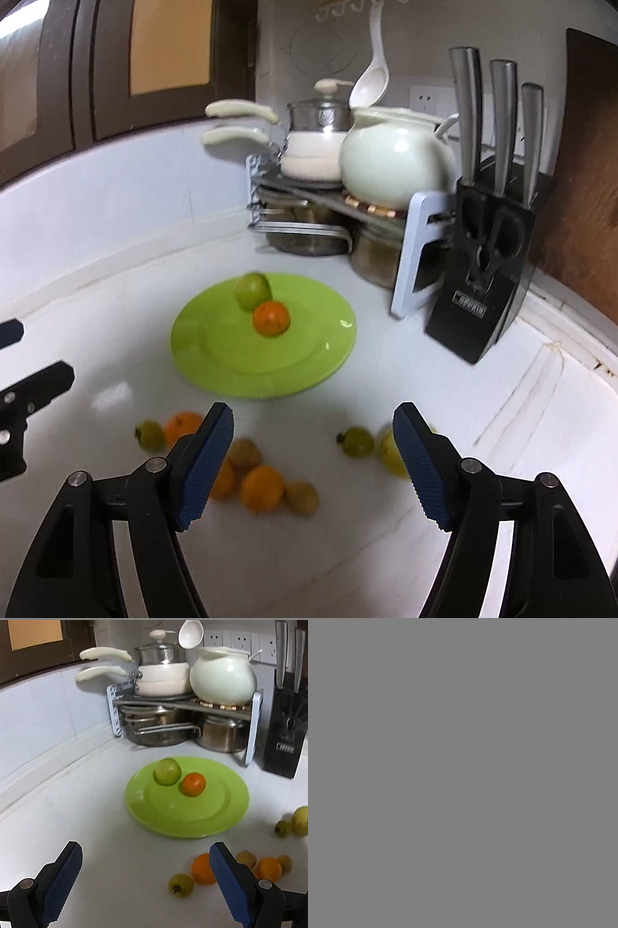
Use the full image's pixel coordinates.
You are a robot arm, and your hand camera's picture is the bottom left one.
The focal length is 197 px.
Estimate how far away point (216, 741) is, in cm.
46.1
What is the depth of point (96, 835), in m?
0.306
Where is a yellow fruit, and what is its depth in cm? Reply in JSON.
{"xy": [301, 820], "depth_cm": 23.3}
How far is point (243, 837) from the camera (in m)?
0.270
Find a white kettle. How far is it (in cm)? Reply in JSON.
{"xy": [222, 674], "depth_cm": 31.8}
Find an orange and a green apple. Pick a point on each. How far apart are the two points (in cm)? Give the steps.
Orange: at (193, 785), depth ≈ 33.1 cm
Green apple: at (167, 771), depth ≈ 35.7 cm
Offset across the image ≈ 5.0 cm
Depth offset = 35.7 − 33.1 = 2.6 cm
Distance = √(offset across the image² + depth offset²) = √(5.0² + 2.6²) = 5.6 cm
